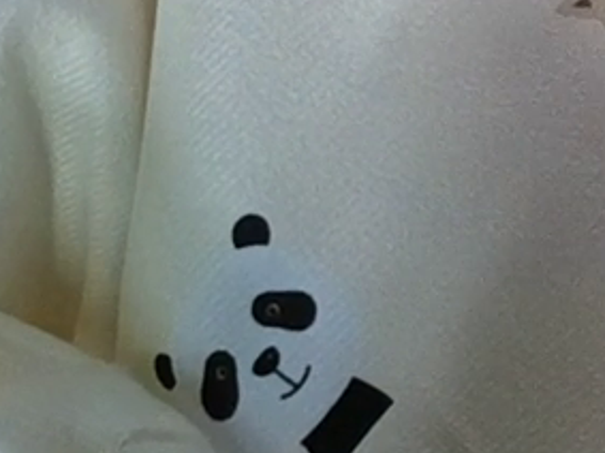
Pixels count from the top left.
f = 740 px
pixel x=210, y=9 camera range (centimetres) ... 11.3
the cover at x=499, y=302 observed depth (centimetres) ... 10.1
3D distance between the cover at x=499, y=302 and pixel x=512, y=208 (centimetres) ... 1.3
range to pixel x=512, y=208 (centimetres) ... 10.2
